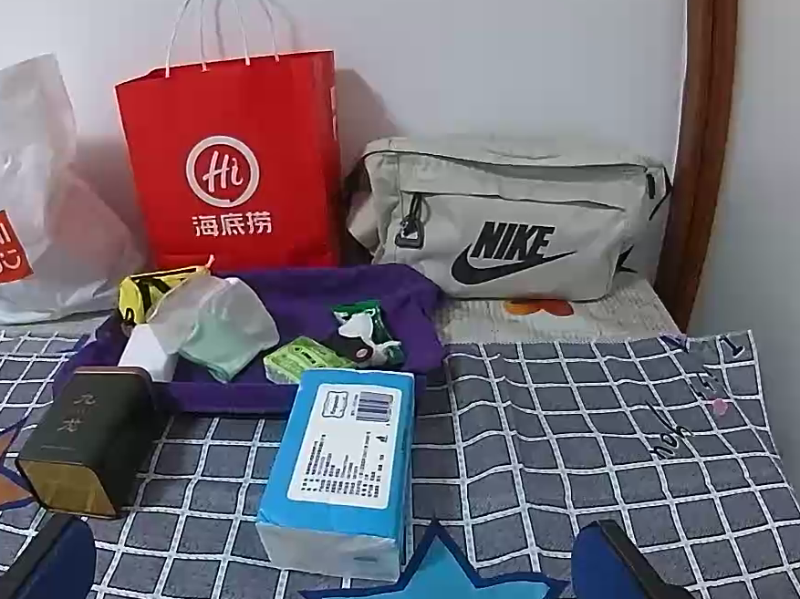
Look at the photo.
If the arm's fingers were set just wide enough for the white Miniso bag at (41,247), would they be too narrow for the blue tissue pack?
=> No.
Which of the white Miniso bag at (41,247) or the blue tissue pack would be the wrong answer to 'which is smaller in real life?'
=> The white Miniso bag.
